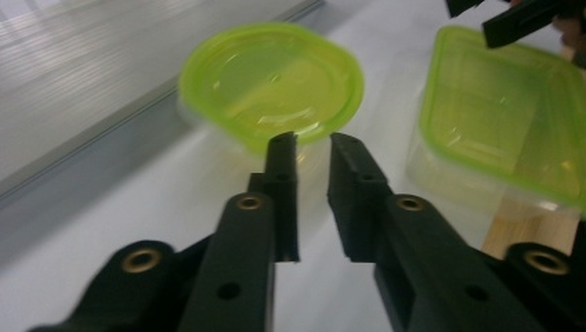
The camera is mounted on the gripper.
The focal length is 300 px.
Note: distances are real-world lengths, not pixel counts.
distance from the point at (x=100, y=28) to the point at (x=42, y=125): 11.3 centimetres
camera-nearest of the point at (x=61, y=244) and the point at (x=42, y=125): the point at (x=61, y=244)
estimated depth of the point at (x=198, y=234): 18.2 centimetres
deeper of the point at (x=100, y=28) and the point at (x=284, y=85): the point at (x=100, y=28)
nearer of the point at (x=141, y=227) and the point at (x=22, y=62): the point at (x=141, y=227)
the point at (x=61, y=244) ↔ the point at (x=198, y=234) distance: 7.6 centimetres
